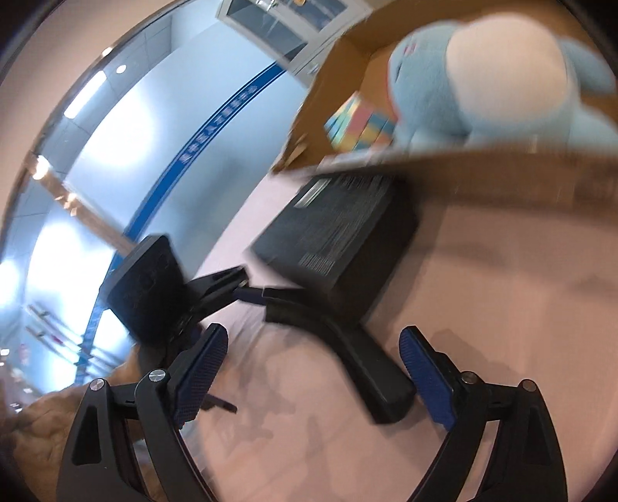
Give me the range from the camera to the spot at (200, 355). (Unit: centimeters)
8.8 centimeters
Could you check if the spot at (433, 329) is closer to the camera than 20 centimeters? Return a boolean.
true
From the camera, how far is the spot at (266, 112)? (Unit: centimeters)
136.7 centimeters
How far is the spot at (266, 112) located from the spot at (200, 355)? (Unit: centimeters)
166.6 centimeters
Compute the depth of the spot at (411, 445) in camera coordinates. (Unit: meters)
0.100 meters
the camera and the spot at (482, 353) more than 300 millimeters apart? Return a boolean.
false
